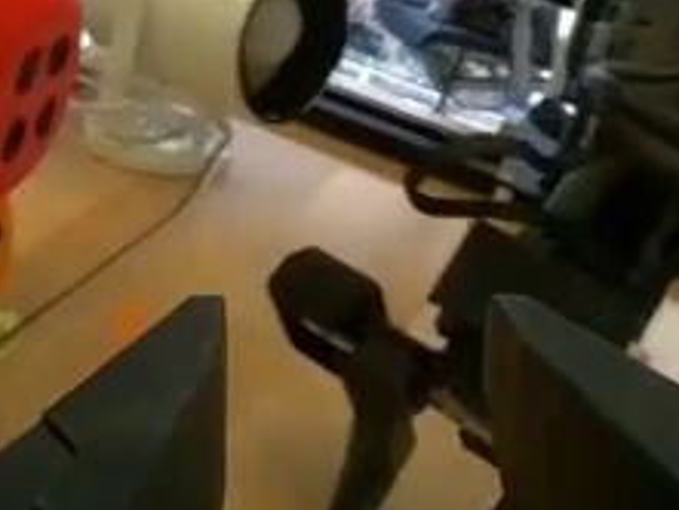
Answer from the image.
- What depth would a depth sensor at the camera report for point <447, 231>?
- 0.727 m.
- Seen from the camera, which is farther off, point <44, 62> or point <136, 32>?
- Point <136, 32>.
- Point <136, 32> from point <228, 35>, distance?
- 0.062 m.
